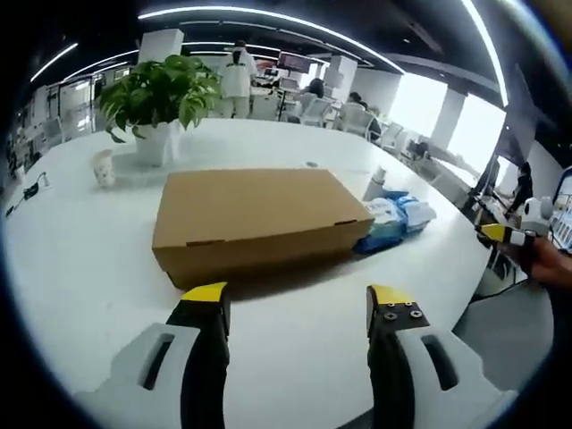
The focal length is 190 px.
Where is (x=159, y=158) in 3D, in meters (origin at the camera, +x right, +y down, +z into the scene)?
(-0.367, -0.134, 0.408)

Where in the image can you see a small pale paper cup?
(105, 167)

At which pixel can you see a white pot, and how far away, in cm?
(157, 146), 38.3 cm

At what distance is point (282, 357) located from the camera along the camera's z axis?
168 mm

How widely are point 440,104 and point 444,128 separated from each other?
67.9 centimetres

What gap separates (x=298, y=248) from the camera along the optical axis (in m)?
0.23

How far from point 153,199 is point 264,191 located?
26.1 centimetres

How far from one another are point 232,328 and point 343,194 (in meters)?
0.26

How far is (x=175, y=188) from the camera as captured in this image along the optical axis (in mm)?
224

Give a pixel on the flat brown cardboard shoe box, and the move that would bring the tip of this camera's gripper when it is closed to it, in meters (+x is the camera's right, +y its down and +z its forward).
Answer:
[256, 218], offset (-0.041, -0.038, 0.089)

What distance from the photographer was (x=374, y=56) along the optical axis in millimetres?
3915

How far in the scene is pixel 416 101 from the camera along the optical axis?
3.79 m

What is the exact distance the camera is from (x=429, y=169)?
344.3 cm

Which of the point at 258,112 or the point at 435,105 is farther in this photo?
the point at 435,105

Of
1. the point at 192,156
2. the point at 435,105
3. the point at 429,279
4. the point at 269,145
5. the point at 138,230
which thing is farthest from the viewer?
the point at 435,105

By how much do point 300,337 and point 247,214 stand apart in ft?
0.54

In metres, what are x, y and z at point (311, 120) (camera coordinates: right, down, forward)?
(0.252, -1.271, 2.540)

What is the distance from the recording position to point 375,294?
94 millimetres

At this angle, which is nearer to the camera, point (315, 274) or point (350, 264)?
point (315, 274)

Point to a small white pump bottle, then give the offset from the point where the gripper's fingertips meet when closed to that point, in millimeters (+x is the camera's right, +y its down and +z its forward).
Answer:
(376, 181), offset (196, -111, 289)

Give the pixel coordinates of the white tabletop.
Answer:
[79, 269]

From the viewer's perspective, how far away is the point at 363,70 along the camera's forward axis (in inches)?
199.63
